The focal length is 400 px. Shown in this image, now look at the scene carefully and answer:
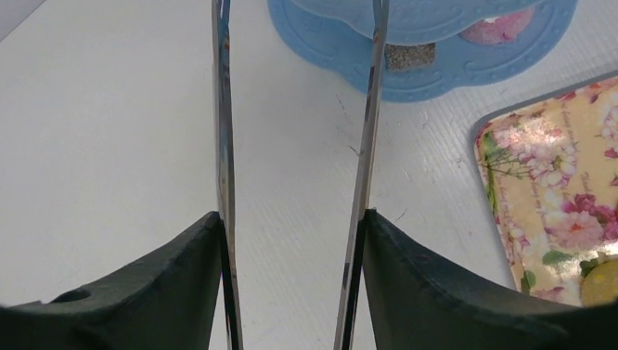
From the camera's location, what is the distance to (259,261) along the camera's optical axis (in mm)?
384

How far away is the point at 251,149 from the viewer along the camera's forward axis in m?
0.367

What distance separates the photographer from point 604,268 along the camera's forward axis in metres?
0.305

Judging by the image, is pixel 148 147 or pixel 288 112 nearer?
pixel 288 112

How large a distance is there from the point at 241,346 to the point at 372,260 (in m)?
0.329

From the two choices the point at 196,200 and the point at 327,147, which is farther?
the point at 196,200

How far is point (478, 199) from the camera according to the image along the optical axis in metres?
0.330

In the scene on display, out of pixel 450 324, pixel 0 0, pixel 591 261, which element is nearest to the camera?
pixel 450 324

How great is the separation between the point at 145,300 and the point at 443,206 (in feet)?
0.989

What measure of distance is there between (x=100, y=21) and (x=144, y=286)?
1.277 ft

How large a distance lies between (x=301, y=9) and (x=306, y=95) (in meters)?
0.069

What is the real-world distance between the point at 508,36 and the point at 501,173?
0.338 feet

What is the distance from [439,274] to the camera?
0.088m

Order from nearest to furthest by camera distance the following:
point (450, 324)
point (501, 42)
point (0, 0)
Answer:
point (450, 324) < point (501, 42) < point (0, 0)

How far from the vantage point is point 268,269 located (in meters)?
0.384

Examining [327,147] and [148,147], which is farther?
[148,147]

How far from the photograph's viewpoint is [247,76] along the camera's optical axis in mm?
357

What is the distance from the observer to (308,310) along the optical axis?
0.382 metres

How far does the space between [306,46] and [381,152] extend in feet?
0.353

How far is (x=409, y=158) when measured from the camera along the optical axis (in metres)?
0.337

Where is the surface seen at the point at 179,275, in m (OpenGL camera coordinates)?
(-0.029, -0.022, -0.089)

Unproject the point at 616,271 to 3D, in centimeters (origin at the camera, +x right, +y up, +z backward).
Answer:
(22.5, -7.1, -29.9)

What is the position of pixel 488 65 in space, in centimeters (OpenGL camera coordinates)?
(13.4, 8.2, -30.1)
